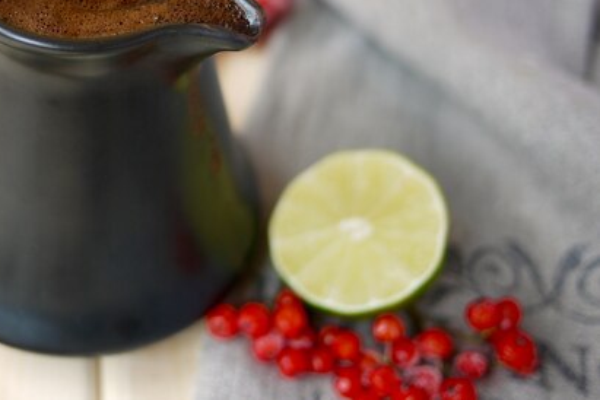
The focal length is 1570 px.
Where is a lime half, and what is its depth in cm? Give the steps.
Pixel: (359, 232)
Endpoints: (273, 259), (445, 206)
Span in the image = √((445 − 273)² + (259 − 206)²) = 180 px
Actual span ≈ 4.7 cm
Distance = focal length × actual span ÷ span in the image = 1570 × 4.7 ÷ 180 = 41.0 cm
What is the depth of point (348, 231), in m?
0.409
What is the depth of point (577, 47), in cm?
47.4
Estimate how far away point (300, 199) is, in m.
0.415
